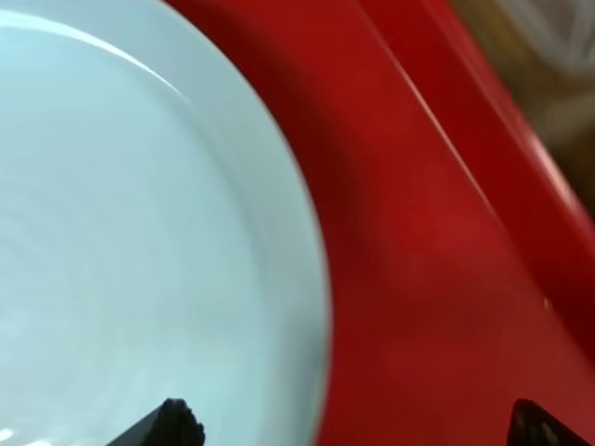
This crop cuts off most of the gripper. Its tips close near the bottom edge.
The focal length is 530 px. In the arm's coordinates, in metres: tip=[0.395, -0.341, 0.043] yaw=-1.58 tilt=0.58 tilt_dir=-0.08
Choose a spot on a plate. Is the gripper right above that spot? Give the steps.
Plate: at (79, 277)
Where the gripper would land: (343, 388)
Gap right in the picture: about -0.067 m
Gap up in the picture: about 0.027 m
Picture right, in the arm's axes = (cos(yaw), sin(yaw)) = (cos(-1.58), sin(-1.58)) = (-0.009, -1.000)
Picture up, in the arm's axes = (-sin(yaw), cos(yaw)) = (1.000, -0.009)
Move = gap right * picture right + gap up * picture up = -0.067 * (-0.009, -1.000) + 0.027 * (1.000, -0.009) = (0.028, 0.067) m
Target = tip + move = (0.395, -0.341) + (0.028, 0.067) = (0.423, -0.274) m
Length of the move = sqrt(0.028^2 + 0.067^2) = 0.073 m
Lined up (within 0.02 m)? 0.073 >= 0.02, so no
